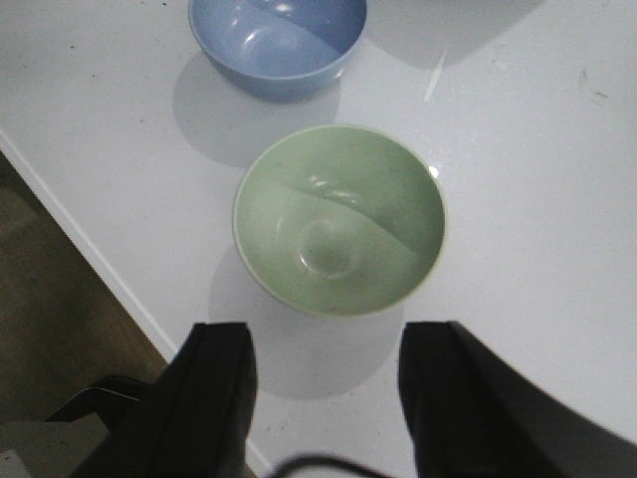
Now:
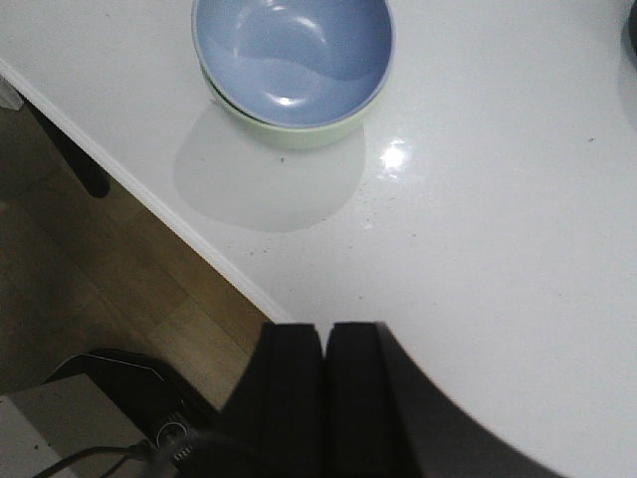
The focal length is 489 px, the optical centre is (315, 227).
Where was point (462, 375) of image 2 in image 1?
out of view
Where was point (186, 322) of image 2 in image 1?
hidden
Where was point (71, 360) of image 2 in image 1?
[84, 392]
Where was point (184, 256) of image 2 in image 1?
hidden
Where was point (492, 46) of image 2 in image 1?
[560, 195]
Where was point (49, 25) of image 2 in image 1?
[80, 130]
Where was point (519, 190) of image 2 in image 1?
[577, 385]
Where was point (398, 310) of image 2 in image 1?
out of view
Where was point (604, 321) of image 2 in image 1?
out of view
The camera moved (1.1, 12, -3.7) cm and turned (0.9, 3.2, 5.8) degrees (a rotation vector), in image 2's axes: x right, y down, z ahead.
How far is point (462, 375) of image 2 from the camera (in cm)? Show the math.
Same point in image 1: out of view, so can't triangulate
Estimated depth ≈ 31.5 cm
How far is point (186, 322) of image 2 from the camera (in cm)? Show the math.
Same point in image 1: hidden, so can't triangulate
Estimated depth ≈ 111.4 cm
